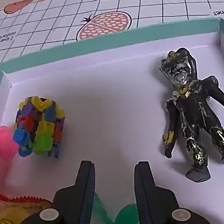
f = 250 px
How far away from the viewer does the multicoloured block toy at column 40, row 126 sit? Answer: 172 mm.
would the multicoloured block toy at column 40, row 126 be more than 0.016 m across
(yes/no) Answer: Yes.
